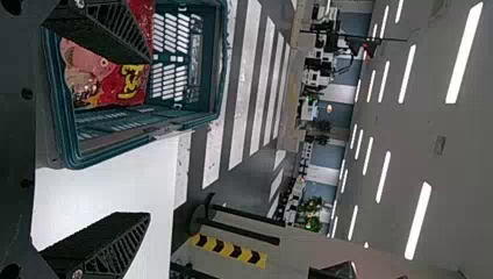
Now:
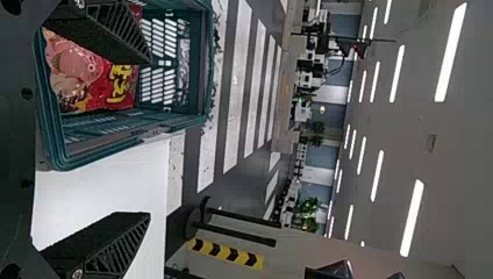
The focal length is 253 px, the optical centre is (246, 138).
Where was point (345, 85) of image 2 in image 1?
[353, 84]
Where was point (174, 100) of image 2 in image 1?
[185, 97]
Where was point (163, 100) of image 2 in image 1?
[174, 97]
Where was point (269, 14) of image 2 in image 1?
[278, 10]
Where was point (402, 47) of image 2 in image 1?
[414, 46]
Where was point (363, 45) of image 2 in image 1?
[373, 44]
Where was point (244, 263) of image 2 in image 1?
[247, 260]
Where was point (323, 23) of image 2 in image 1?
[333, 21]
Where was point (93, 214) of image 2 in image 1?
[102, 210]
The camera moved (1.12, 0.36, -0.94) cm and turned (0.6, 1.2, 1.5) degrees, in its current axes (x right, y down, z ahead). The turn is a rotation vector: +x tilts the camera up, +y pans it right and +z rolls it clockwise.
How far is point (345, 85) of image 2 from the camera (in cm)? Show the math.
In image 1: (353, 84)
Lens distortion: small
Without the rotation = (353, 84) rotated by (-0.6, -1.2, -1.5) degrees = (345, 85)
Parallax in x = 345 − 345 = 0 px, too small to triangulate
Depth ≈ 1305.0 cm
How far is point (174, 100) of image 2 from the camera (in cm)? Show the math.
In image 1: (185, 97)
Lens distortion: small
Without the rotation = (185, 97) rotated by (-0.6, -1.2, -1.5) degrees = (178, 101)
Parallax in x = 178 − 174 = 4 px, too small to triangulate
Depth ≈ 47.6 cm
